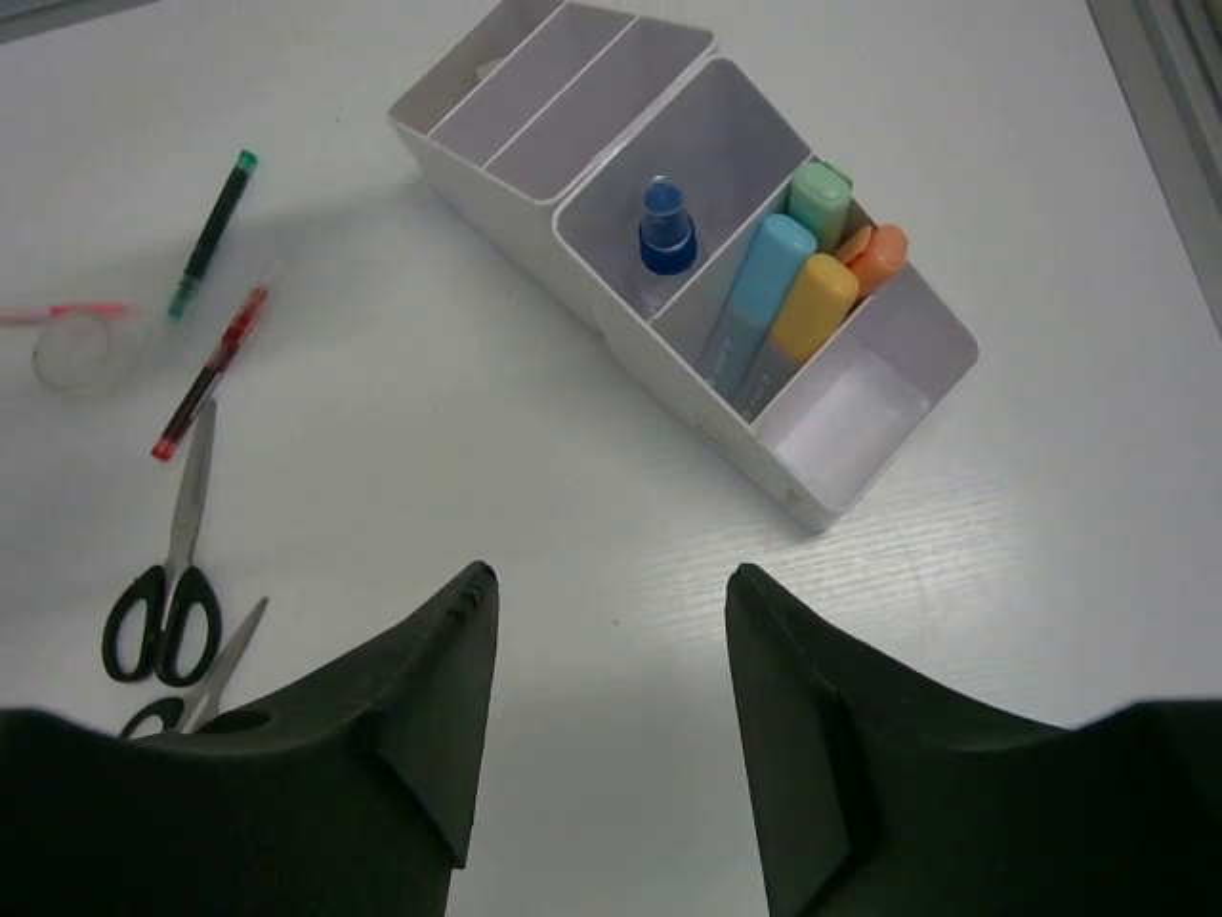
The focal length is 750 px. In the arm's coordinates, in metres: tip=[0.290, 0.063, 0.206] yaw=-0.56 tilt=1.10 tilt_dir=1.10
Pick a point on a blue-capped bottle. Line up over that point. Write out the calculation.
Blue-capped bottle: pixel (669, 230)
Where the gripper would land: (690, 626)
Error right in the image ≈ 0.005 m (as if seen from straight overhead; perspective puts the point's pixel left of the landing spot)
Error up in the image ≈ 0.137 m
Image right, in the arm's axes = (cos(yaw), sin(yaw)) = (cos(-0.56), sin(-0.56)) = (0.847, -0.531)
Image up, in the arm's axes = (-sin(yaw), cos(yaw)) = (0.531, 0.847)
Move = error right × image right + error up × image up = 0.005 × (0.847, -0.531) + 0.137 × (0.531, 0.847) = (0.077, 0.113) m
Goal = tip + move = (0.290, 0.063) + (0.077, 0.113) = (0.367, 0.176) m
Distance to move = √(0.077² + 0.113²) = 0.137 m
Lined up before the move (within 0.02 m)? 0.137 ≥ 0.02, so no
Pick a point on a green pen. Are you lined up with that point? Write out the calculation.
Green pen: pixel (201, 256)
Where the gripper would land: (690, 626)
Error right in the image ≈ -0.279 m
Error up in the image ≈ 0.216 m
Image right, in the arm's axes = (cos(yaw), sin(yaw)) = (cos(-0.56), sin(-0.56)) = (0.847, -0.531)
Image up, in the arm's axes = (-sin(yaw), cos(yaw)) = (0.531, 0.847)
Move = error right × image right + error up × image up = -0.279 × (0.847, -0.531) + 0.216 × (0.531, 0.847) = (-0.122, 0.331) m
Goal = tip + move = (0.290, 0.063) + (-0.122, 0.331) = (0.168, 0.394) m
Distance to move = √((-0.122)² + 0.331²) = 0.353 m
Lined up (within 0.02 m)? 0.353 ≥ 0.02, so no
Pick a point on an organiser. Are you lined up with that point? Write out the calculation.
Organiser: pixel (604, 100)
Where the gripper would land: (690, 626)
Error right in the image ≈ -0.022 m
Error up in the image ≈ 0.212 m
Image right, in the arm's axes = (cos(yaw), sin(yaw)) = (cos(-0.56), sin(-0.56)) = (0.847, -0.531)
Image up, in the arm's axes = (-sin(yaw), cos(yaw)) = (0.531, 0.847)
Move = error right × image right + error up × image up = -0.022 × (0.847, -0.531) + 0.212 × (0.531, 0.847) = (0.094, 0.191) m
Goal = tip + move = (0.290, 0.063) + (0.094, 0.191) = (0.384, 0.254) m
Distance to move = √(0.094² + 0.191²) = 0.213 m
Lined up (within 0.02 m)? 0.213 ≥ 0.02, so no
